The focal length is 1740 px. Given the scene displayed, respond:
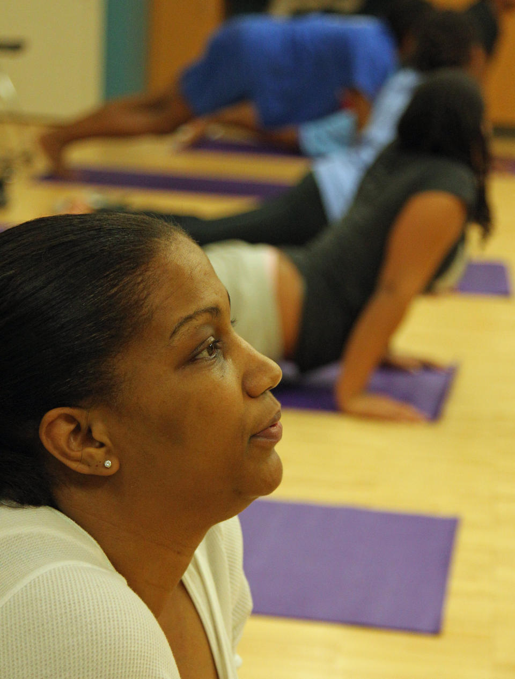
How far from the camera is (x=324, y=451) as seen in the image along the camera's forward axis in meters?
4.21

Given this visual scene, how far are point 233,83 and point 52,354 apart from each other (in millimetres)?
8193

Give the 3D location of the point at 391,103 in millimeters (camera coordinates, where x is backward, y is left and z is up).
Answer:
(-6873, -530, 936)

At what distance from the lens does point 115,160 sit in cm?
1132

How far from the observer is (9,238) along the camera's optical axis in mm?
1268

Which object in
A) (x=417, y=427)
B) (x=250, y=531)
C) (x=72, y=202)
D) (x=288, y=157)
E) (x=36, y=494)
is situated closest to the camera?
(x=36, y=494)

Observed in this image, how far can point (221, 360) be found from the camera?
134cm

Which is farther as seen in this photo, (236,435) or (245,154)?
(245,154)

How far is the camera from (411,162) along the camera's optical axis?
459 centimetres

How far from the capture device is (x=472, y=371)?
529 centimetres

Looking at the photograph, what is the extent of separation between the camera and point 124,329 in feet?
4.04

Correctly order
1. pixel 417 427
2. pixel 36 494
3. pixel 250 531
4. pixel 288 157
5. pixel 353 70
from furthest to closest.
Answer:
pixel 288 157, pixel 353 70, pixel 417 427, pixel 250 531, pixel 36 494

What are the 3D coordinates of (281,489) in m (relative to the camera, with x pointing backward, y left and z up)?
(-3.82, -0.05, -0.33)

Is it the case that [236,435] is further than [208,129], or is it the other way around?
[208,129]

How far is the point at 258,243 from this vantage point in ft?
16.9

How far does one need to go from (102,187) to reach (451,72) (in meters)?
5.07

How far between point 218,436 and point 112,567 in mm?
127

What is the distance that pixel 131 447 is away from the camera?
1285 mm

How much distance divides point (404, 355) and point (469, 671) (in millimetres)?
2610

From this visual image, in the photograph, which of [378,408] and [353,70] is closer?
[378,408]

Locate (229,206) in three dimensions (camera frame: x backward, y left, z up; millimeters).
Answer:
(-9070, 144, 694)

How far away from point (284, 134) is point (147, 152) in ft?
3.34

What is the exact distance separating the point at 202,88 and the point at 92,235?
26.0 feet
